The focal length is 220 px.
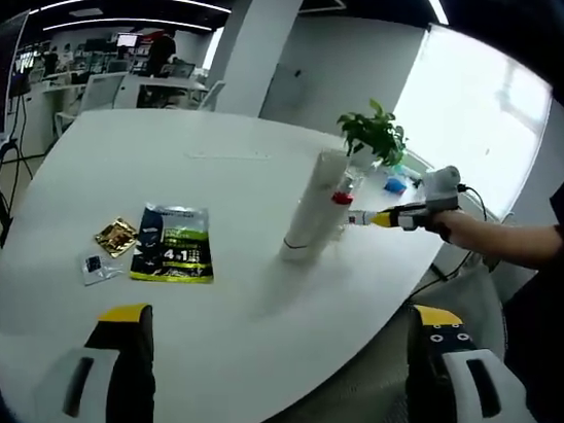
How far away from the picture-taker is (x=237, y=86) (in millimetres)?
2620

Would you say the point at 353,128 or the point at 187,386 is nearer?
the point at 187,386

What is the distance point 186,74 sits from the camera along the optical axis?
9.474 ft

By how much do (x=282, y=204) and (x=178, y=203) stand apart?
0.756 feet

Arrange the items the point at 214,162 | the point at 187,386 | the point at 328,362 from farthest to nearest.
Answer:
the point at 214,162 → the point at 328,362 → the point at 187,386

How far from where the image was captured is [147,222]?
12.03 inches

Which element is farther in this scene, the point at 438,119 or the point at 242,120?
the point at 438,119

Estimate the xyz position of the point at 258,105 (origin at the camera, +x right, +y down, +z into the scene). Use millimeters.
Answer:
(-347, -1589, 2985)

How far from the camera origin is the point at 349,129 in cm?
105.9

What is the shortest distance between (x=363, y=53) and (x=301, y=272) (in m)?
3.259

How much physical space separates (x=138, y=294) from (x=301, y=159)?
0.731m

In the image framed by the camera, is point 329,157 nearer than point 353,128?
Yes

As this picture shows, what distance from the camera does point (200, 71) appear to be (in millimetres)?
4525

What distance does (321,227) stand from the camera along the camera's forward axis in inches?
13.24

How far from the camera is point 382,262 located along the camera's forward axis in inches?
17.19

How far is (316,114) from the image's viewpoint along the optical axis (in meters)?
3.126

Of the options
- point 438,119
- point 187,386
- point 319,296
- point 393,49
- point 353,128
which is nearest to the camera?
point 187,386

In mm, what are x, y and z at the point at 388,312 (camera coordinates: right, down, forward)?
(186, 176, 319)

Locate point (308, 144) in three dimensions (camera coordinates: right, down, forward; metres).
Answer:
(0.135, -0.344, 1.078)

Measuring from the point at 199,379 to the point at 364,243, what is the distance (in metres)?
0.430

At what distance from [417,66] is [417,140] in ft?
3.252

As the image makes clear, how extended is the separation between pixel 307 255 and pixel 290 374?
206mm

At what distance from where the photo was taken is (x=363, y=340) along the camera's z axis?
26.2 cm
